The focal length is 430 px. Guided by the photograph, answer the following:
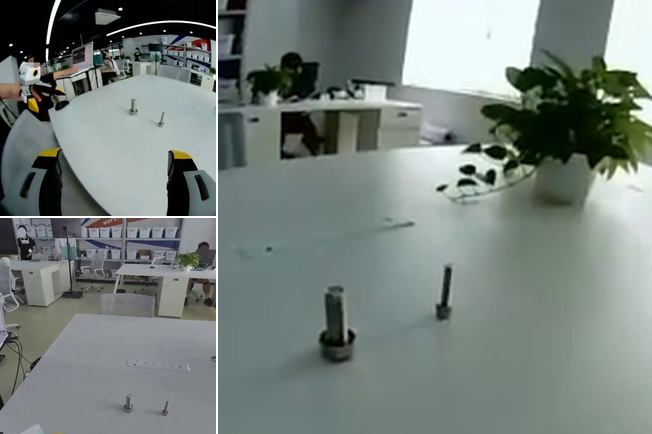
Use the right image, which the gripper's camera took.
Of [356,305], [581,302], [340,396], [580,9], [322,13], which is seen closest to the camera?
[340,396]

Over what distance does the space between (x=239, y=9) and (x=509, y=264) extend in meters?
4.857

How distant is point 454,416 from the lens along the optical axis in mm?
312

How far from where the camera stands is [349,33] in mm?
4954

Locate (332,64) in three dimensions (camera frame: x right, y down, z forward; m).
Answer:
(-1.267, -1.951, 5.046)

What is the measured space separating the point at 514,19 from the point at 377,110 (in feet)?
4.311

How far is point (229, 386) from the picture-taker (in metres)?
0.318

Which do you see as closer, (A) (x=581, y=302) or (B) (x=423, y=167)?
(A) (x=581, y=302)

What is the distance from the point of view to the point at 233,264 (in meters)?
0.539

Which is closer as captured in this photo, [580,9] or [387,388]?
[387,388]

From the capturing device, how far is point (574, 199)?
97.6cm

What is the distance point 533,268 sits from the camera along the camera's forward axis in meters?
0.604

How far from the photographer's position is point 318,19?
4725mm

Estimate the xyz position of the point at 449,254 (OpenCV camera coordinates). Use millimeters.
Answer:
(22, 55, 626)

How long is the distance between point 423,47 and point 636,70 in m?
2.187

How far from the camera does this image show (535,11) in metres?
3.029

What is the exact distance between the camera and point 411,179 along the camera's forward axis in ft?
3.409

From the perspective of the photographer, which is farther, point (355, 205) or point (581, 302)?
point (355, 205)

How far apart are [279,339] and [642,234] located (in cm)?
75.7

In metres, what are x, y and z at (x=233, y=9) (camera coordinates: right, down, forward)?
(-2.235, -2.451, 4.066)

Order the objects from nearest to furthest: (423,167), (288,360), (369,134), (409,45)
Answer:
(288,360), (423,167), (369,134), (409,45)

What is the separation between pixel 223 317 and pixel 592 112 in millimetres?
809

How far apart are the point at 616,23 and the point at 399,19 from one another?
95.52 inches
